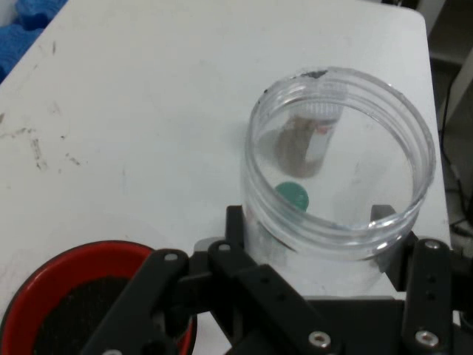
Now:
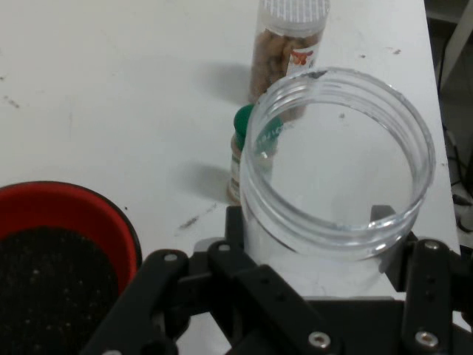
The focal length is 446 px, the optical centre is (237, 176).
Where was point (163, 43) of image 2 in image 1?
[201, 104]
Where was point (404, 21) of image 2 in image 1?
[413, 83]
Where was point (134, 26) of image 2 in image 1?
[174, 88]
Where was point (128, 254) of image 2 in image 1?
hidden
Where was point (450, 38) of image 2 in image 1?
[455, 77]
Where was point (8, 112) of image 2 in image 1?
[71, 169]
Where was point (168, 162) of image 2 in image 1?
[209, 216]
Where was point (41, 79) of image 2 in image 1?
[97, 138]
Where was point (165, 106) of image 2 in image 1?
[204, 164]
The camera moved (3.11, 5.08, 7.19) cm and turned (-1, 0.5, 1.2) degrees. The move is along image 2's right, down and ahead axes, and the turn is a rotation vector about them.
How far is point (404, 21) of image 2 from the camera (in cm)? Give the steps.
Match in image 1: (413, 83)
Lens distortion: small
Without the rotation = (413, 83) rotated by (1, -0.5, -1.2) degrees = (407, 72)
Parallax in y = 72 − 21 = 51 px
Pixels from centre = 72 − 176 = -104 px
Depth = (focal length × move down − pixels from centre × move ahead) ÷ parallax = (446 × 5.08 − (-104) × 7.19) ÷ 51 = (2265.68 − (-747.76)) ÷ 51 = 3013.44 ÷ 51 = 59.1 cm
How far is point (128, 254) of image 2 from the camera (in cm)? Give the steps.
Match in image 1: hidden, so can't triangulate
Depth ≈ 30.9 cm
